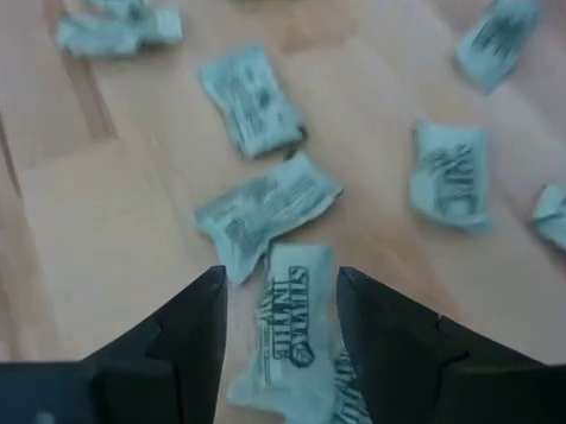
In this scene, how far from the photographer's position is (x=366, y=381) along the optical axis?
88 millimetres

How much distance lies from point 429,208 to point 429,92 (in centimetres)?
6.5

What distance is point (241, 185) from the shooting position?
5.85 inches

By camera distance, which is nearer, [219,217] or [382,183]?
[219,217]

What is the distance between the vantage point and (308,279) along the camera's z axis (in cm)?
13.3

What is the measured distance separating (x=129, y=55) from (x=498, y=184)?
17.6 cm

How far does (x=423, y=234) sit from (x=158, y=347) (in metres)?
0.12

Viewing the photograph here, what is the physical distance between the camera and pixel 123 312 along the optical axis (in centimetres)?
12.8

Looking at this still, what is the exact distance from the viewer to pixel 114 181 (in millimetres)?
149

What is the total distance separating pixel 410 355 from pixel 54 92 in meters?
0.18

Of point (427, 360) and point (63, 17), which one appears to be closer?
point (427, 360)

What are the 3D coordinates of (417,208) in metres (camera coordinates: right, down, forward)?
(0.053, -0.001, 0.159)

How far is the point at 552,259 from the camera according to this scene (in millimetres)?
155

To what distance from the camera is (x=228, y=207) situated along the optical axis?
144 millimetres

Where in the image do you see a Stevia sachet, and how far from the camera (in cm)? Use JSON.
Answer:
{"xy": [289, 322], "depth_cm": 12.7}

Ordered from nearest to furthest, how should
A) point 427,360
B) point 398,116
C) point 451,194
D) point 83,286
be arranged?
point 427,360, point 83,286, point 451,194, point 398,116

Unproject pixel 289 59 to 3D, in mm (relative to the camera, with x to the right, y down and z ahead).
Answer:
(3, -74, 188)

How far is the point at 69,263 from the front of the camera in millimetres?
133
